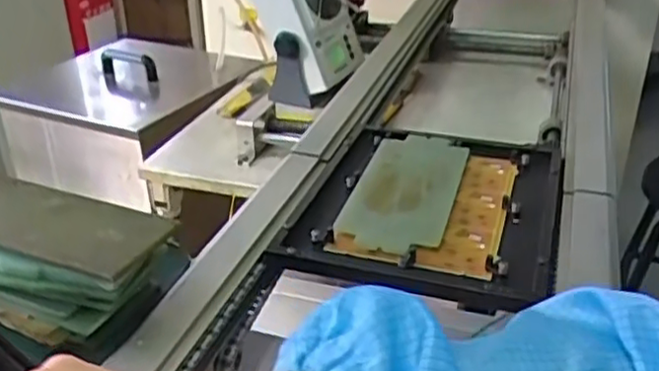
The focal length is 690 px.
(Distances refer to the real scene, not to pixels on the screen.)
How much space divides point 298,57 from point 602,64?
19.09 inches

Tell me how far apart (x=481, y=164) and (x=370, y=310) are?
473mm

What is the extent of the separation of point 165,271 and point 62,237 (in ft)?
0.323

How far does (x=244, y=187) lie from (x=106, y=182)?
46.3cm

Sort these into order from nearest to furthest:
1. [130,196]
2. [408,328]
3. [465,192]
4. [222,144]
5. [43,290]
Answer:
[408,328] → [43,290] → [465,192] → [222,144] → [130,196]

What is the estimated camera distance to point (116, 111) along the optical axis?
2642 millimetres

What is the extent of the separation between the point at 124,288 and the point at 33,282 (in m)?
0.071

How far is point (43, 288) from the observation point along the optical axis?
48.0 cm

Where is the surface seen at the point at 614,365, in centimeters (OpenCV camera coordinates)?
(12.8, 8.1, 31.0)

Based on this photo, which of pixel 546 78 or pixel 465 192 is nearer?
pixel 465 192

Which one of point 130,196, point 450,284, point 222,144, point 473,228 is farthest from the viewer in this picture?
point 130,196

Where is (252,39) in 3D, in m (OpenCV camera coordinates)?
(-0.157, -0.295, 1.395)

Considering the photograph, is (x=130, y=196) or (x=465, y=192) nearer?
(x=465, y=192)

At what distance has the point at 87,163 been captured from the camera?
127.7 centimetres

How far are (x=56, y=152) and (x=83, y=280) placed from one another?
915 millimetres

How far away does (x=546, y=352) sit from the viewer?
315mm

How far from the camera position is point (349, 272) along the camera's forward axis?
57.3cm

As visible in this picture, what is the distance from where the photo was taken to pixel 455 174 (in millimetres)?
722

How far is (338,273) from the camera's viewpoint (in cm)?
57.5

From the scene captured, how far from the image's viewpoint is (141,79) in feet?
4.524

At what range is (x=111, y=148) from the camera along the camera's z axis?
123.4 centimetres

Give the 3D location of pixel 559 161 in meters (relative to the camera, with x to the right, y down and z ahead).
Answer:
(0.245, -0.026, 0.732)

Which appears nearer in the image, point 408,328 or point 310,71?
point 408,328
